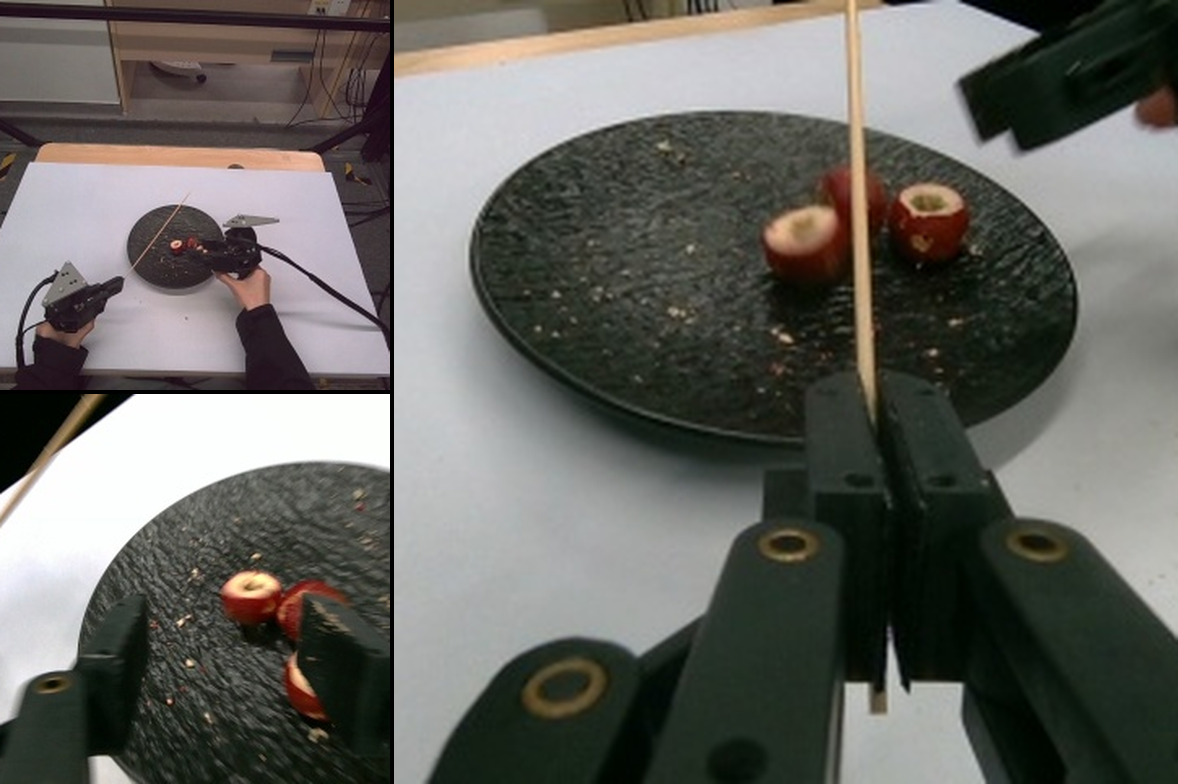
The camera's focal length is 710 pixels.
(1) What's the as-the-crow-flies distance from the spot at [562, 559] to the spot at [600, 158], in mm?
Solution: 176
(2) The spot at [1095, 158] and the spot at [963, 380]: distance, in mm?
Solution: 246
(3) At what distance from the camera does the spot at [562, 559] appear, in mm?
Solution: 174
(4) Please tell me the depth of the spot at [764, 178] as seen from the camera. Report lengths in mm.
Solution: 304
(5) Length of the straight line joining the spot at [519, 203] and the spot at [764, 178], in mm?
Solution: 103
